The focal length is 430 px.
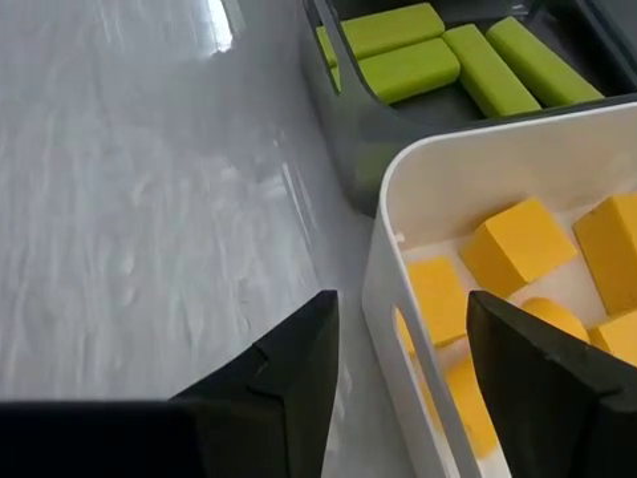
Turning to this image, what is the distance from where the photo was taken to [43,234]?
0.197 metres

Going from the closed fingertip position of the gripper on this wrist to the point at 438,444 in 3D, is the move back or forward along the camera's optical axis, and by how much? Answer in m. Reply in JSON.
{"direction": "forward", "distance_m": 0.022}

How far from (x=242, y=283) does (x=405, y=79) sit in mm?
135

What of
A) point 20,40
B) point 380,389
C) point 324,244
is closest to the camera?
point 380,389

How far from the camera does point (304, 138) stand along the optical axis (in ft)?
0.748

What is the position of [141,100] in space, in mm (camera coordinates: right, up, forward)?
(-90, 71, 230)

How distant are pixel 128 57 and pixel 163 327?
0.150m

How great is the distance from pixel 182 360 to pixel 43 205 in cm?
9.6

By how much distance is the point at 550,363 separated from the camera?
2.56 inches

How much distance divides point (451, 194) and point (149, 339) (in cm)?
13.5

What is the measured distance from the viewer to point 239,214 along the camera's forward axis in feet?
0.682

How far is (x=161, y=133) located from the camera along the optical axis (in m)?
0.223

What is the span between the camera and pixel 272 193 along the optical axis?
0.214 meters

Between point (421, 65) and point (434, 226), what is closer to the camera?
point (434, 226)

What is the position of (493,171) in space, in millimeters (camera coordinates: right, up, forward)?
(65, 25, 156)

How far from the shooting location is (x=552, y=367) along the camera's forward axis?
0.064m

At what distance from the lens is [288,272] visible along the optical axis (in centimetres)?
19.8

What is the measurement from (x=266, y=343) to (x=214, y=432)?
0.120 feet

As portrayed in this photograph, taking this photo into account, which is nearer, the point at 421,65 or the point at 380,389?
the point at 380,389

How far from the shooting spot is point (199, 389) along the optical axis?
0.208ft

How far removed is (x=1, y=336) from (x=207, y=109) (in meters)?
0.135

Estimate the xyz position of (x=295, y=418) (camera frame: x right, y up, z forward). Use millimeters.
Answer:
(-4, -28, 67)

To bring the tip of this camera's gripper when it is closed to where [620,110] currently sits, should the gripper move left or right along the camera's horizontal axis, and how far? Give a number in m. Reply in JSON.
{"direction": "right", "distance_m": 0.086}

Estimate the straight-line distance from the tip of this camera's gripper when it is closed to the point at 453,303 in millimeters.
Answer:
71

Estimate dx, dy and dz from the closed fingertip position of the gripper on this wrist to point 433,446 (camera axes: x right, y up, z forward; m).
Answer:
(0.016, -0.046, 0.024)

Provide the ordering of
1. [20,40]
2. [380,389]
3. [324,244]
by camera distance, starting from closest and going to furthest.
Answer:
[380,389] < [324,244] < [20,40]

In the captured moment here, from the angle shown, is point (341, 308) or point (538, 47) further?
point (538, 47)
